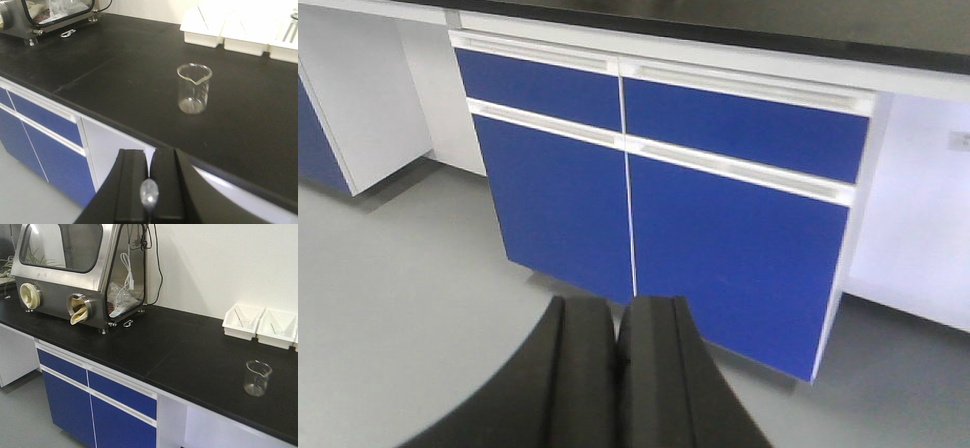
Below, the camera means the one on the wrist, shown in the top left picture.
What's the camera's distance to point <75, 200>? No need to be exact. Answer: about 110 centimetres
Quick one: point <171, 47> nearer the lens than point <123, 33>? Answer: yes
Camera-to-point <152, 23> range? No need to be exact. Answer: about 115 centimetres
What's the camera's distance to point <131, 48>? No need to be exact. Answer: about 90 centimetres
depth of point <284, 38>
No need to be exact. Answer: about 78 centimetres
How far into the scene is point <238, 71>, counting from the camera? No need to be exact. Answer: about 72 centimetres
